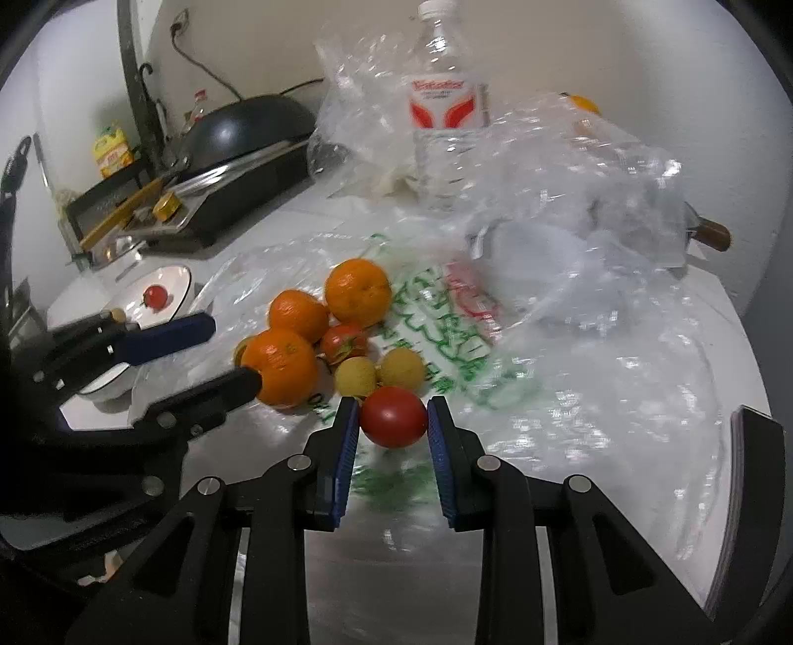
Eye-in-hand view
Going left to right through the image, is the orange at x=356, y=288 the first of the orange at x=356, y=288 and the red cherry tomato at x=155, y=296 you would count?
no
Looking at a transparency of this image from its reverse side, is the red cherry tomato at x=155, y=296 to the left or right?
right
